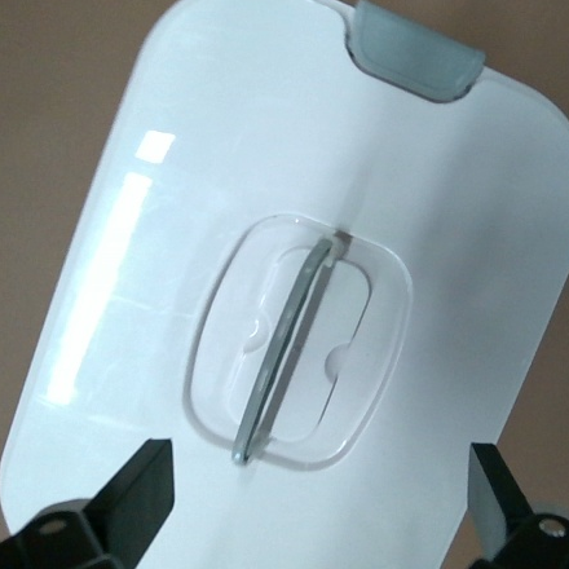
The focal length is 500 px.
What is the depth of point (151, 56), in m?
0.242
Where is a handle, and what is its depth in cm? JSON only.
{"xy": [278, 348], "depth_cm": 25.3}
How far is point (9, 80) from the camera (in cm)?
36.0
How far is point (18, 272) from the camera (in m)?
0.376
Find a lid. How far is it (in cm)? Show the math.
Pixel: (454, 232)
Opposite edges: (77, 229), (519, 391)
Span in the image = sqrt((519 - 77)^2 + (391 - 229)^2) = 471 px
True span ≈ 24.7 cm
Depth = focal length * true span / span in the image = 500 * 24.7 / 471 = 26.2 cm
